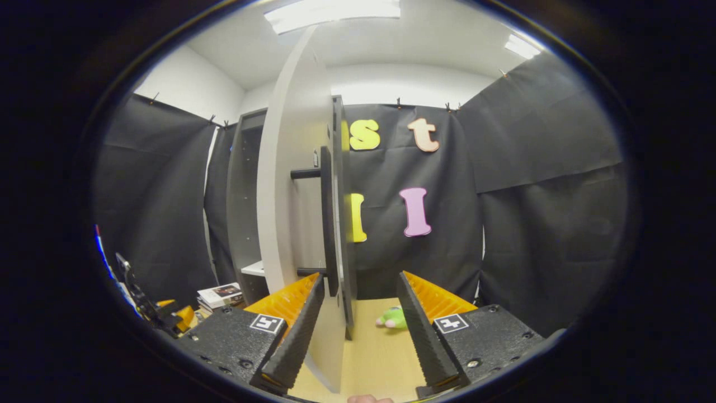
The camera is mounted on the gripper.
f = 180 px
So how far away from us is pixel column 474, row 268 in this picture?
about 853 mm

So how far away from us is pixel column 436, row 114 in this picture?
about 960 mm

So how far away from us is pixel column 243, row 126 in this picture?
about 465 mm

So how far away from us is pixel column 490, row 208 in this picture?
about 799 mm

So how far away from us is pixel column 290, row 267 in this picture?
about 130 mm

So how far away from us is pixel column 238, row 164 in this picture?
about 492 mm

